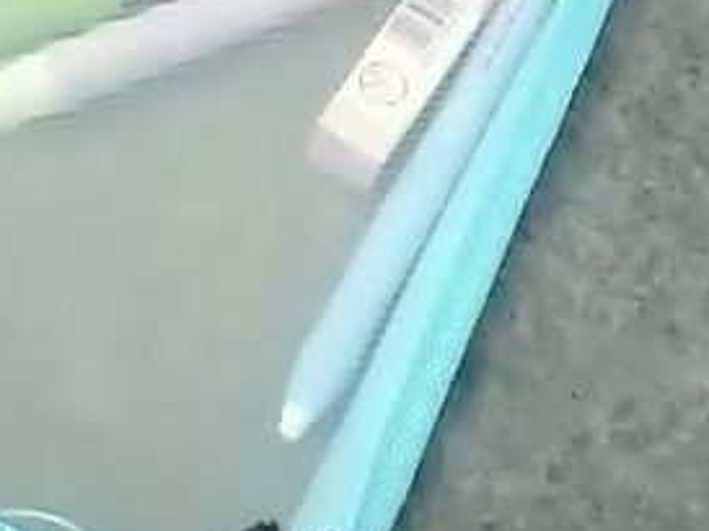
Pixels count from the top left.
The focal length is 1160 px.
Point (177, 511): more than 0.1 metres from the lens or not?
(A) Yes (B) No
A

What's the range from the camera to point (511, 275)?
(A) 0.245 metres (B) 0.088 metres (C) 0.175 metres (D) 0.124 metres
A

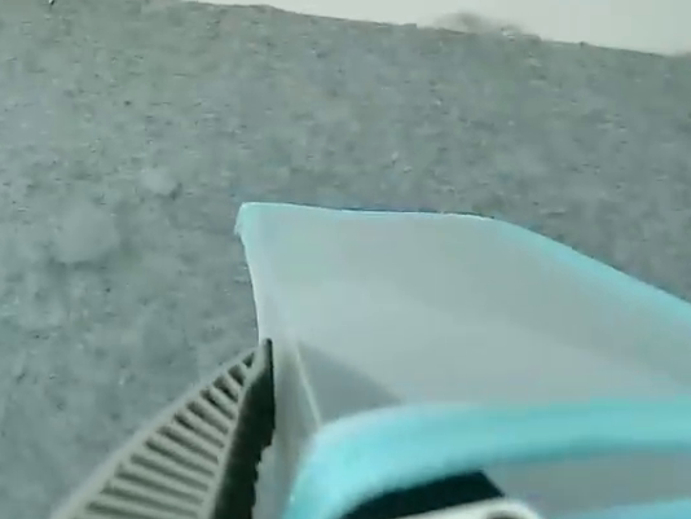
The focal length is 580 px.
Point (133, 40): more than 0.8 metres from the lens or not?
(A) No (B) Yes
A

What's the range from the camera to point (124, 240)?
(A) 0.282 metres (B) 0.156 metres (C) 0.086 metres
A

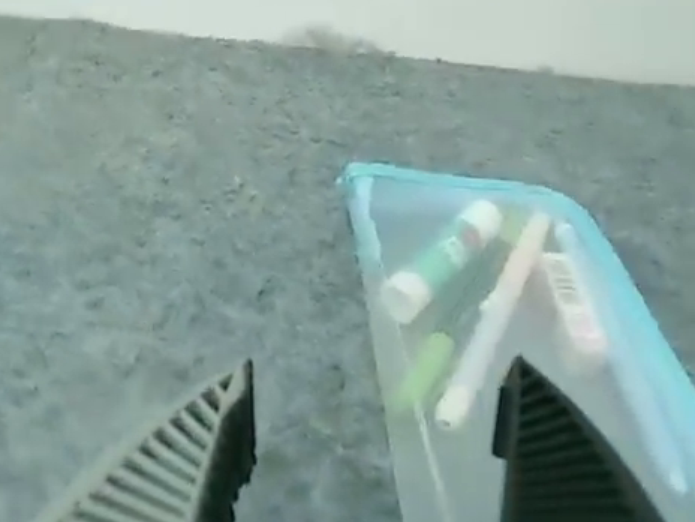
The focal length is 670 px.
Point (625, 440): more than 0.5 metres from the lens or not?
(A) No (B) Yes
A

What's the range from the camera to point (93, 35)?
(A) 0.428 metres (B) 0.867 metres
A

